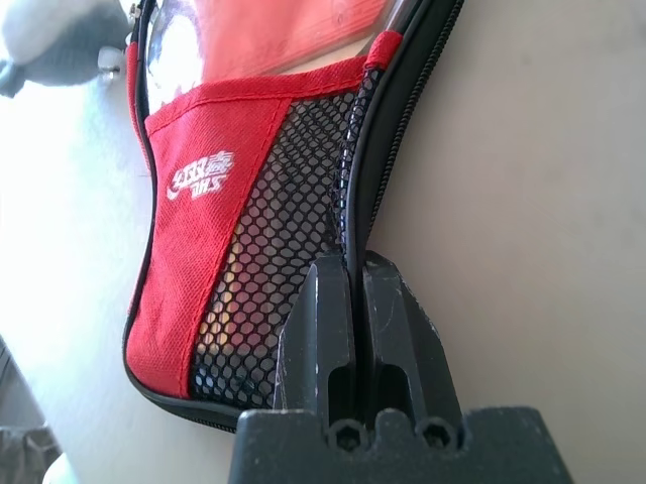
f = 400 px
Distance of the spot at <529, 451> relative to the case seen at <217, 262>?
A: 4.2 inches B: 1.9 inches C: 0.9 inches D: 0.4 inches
A
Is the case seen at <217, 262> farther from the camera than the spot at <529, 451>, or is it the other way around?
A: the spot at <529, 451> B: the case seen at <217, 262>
B
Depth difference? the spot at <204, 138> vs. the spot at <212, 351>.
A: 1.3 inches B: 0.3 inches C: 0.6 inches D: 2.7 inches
A
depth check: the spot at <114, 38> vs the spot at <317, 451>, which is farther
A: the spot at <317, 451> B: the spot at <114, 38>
B
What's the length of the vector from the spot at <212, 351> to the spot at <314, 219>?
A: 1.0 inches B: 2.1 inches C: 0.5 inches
B
